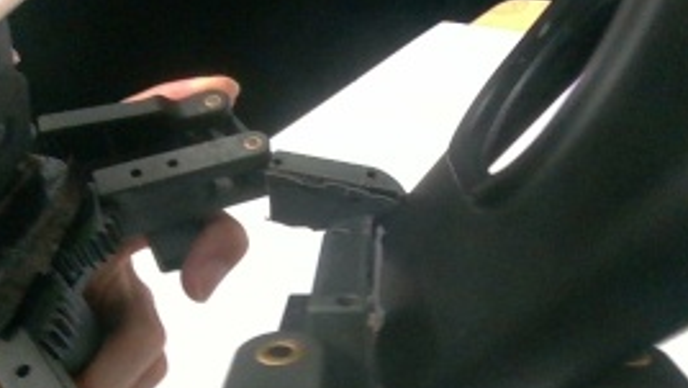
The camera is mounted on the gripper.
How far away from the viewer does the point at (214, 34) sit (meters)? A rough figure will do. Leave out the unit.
1.03

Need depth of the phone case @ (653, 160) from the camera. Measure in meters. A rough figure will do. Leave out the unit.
0.05

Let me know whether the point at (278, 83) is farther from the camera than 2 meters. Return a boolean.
False

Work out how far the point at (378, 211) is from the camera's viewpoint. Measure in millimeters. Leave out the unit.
159

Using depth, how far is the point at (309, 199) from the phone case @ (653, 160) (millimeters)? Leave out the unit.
116

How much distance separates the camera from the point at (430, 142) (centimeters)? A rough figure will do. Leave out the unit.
45

